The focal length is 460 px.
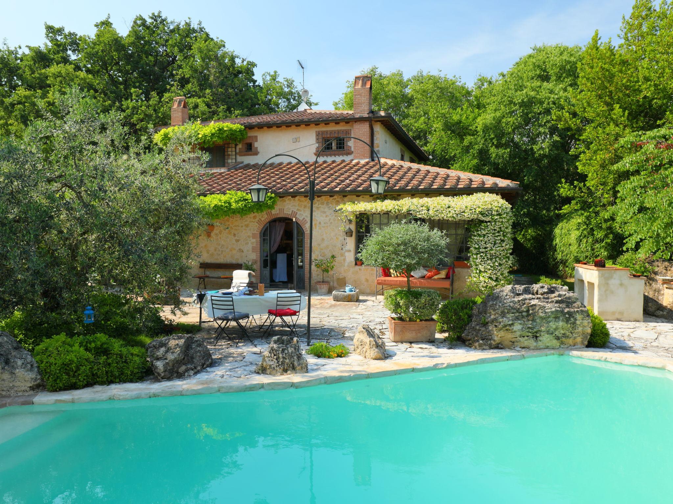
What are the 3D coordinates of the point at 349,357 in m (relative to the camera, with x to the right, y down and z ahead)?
(0.22, 1.78, 7.73)

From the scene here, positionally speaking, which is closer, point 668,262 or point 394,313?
point 394,313

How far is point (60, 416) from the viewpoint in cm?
560

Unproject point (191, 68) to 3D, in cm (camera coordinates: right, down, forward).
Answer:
(-816, -1034, 2581)

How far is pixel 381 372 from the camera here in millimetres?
6969

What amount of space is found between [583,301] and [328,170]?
8.58 metres

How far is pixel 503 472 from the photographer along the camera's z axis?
4703mm

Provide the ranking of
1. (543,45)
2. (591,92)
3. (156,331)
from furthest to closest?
1. (543,45)
2. (591,92)
3. (156,331)

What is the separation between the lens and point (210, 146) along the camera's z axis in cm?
1744

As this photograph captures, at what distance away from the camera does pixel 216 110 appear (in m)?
25.1

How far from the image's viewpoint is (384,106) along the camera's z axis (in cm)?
3048

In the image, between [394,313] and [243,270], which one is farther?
[243,270]

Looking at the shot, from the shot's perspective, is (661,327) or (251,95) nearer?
(661,327)

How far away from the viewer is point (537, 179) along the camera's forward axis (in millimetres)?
20016

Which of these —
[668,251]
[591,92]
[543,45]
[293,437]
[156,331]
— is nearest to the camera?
[293,437]

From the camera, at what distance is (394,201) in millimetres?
12992

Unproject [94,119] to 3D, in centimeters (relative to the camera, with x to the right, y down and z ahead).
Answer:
(-399, -219, 757)

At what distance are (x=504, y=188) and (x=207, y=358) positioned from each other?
920cm

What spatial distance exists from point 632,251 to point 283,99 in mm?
22335

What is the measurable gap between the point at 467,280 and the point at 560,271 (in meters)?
7.24

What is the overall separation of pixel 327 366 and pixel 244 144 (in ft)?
40.3

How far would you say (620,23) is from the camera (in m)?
14.2

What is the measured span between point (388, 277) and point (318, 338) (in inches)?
174
